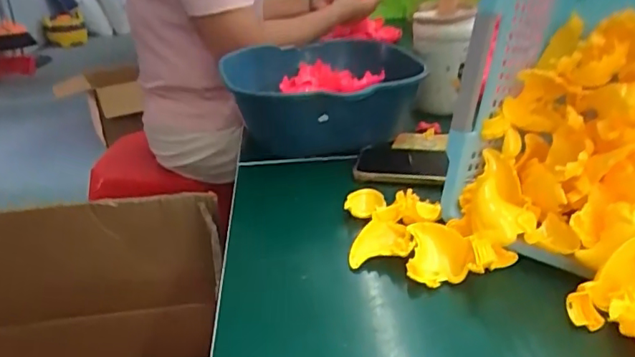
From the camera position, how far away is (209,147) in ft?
3.707

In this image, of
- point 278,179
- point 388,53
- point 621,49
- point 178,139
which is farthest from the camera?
point 178,139

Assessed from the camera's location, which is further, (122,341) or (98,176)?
(98,176)

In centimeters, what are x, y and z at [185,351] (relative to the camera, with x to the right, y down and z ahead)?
(-17.1, 22.4, 70.1)

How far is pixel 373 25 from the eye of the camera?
1090mm

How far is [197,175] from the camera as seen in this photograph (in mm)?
1189

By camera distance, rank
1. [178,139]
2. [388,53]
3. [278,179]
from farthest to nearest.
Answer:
[178,139]
[388,53]
[278,179]

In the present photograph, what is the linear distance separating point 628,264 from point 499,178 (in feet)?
0.390

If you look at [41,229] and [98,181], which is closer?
[41,229]

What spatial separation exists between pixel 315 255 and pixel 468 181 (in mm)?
152

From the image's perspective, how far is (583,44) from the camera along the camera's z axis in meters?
0.441

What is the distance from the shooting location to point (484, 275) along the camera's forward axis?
44.0cm

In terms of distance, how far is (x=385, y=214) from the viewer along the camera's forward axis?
0.488m

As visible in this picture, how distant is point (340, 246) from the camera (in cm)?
48.0

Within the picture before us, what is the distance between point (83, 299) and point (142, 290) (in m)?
0.081

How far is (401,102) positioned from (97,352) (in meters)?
0.494

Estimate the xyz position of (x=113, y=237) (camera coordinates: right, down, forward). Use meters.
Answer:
(-0.251, 0.073, 0.666)

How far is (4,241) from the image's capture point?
2.226 feet

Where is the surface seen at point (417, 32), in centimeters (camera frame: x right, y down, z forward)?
(12.6, -18.4, 68.1)

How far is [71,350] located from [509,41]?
624 mm

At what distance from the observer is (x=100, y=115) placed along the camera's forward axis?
2.737 metres
